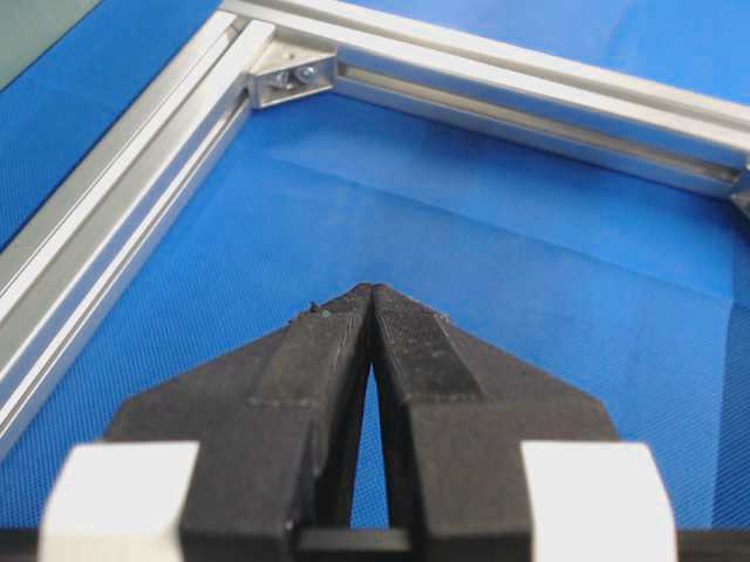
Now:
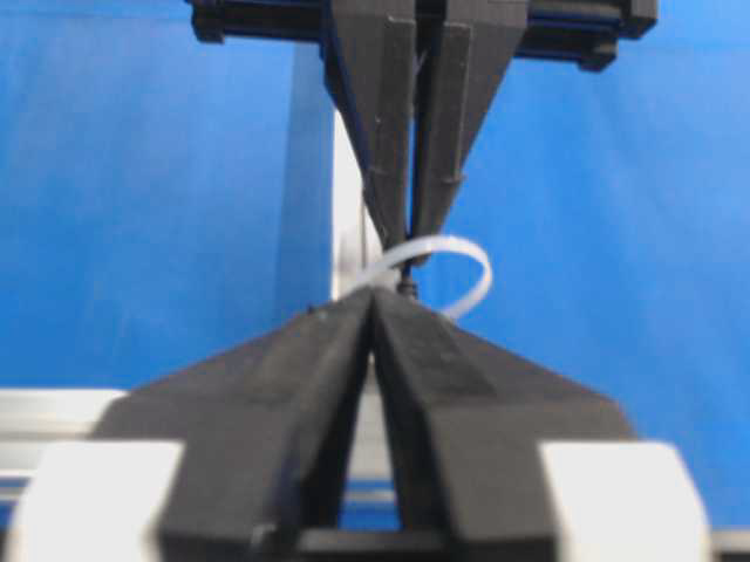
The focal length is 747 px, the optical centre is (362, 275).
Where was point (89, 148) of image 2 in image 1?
hidden
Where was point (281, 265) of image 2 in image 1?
out of view
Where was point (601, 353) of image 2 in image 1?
out of view
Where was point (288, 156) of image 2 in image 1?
out of view
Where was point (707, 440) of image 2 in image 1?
out of view
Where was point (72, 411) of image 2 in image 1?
out of view
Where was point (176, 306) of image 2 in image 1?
out of view
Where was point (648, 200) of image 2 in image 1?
out of view
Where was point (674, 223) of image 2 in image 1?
out of view
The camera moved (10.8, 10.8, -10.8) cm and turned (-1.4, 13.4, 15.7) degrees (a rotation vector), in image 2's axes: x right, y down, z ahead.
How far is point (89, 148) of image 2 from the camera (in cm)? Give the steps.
In image 1: hidden, so can't triangulate
Estimated depth ≈ 34.4 cm
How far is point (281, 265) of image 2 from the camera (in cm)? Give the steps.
In image 1: out of view, so can't triangulate
Estimated depth ≈ 30.9 cm
